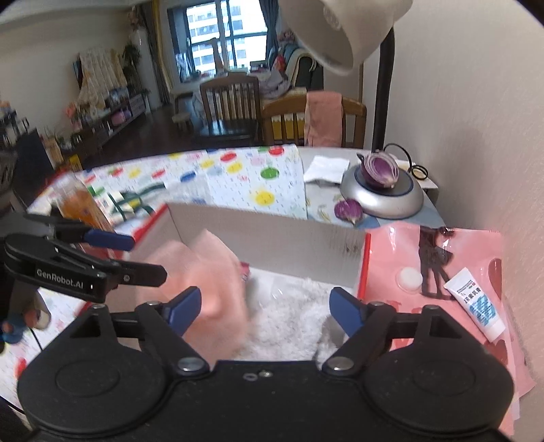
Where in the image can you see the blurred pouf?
(203, 282)

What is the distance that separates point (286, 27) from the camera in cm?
332.0

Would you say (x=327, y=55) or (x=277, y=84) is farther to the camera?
(x=277, y=84)

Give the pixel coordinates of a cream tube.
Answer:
(476, 306)

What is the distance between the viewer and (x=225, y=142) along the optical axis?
1.54m

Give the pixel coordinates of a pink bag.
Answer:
[391,258]

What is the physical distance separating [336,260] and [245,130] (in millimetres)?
1471

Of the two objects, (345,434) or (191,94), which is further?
(191,94)

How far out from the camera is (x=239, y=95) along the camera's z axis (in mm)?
1661

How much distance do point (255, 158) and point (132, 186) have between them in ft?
1.09

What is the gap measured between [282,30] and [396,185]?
4.54 metres

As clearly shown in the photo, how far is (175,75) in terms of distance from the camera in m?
4.00

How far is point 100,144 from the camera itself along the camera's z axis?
8.964ft

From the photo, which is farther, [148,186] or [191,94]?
[191,94]

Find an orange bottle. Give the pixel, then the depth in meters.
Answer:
(81, 204), 0.307 meters

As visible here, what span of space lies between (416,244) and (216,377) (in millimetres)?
368

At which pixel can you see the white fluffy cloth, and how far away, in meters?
(289, 316), 0.305 meters

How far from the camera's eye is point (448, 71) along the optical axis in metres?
0.33

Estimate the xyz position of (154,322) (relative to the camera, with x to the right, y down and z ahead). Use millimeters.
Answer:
(-41, 33, 81)

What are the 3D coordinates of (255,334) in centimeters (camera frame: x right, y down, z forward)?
(-1.5, 12.5, 29.0)

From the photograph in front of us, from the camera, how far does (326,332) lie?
0.28 meters

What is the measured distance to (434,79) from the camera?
39.8 cm
